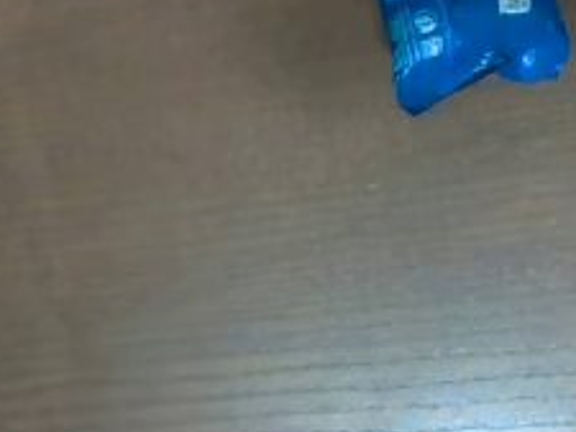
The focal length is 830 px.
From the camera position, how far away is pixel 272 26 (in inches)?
10.81

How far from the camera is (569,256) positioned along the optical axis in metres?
0.261

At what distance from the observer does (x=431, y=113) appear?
26.7 cm

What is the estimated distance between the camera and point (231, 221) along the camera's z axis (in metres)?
0.279

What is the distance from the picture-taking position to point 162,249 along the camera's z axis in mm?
284

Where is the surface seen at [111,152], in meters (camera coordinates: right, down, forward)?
(-0.057, -0.021, 0.285)

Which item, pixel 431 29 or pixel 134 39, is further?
pixel 134 39

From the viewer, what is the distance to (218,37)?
0.911 ft

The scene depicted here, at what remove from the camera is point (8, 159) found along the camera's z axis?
0.956 ft

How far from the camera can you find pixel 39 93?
289 mm

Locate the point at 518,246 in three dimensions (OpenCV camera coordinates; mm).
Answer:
(75, 10, 264)

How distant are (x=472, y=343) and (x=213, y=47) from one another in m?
0.129

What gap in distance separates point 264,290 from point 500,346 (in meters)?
0.080

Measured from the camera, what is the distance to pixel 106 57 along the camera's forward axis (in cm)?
28.4

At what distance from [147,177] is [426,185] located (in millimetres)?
92

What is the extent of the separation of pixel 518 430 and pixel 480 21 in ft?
0.436

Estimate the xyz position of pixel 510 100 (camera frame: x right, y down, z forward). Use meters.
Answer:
(0.072, -0.037, 0.262)

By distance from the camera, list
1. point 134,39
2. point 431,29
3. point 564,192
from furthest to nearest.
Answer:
1. point 134,39
2. point 564,192
3. point 431,29

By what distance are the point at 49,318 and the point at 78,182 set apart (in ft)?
0.154

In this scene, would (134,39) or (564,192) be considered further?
(134,39)

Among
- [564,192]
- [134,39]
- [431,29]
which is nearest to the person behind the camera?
[431,29]

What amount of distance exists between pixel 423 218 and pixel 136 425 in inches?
4.70

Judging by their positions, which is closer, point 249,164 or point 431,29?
point 431,29
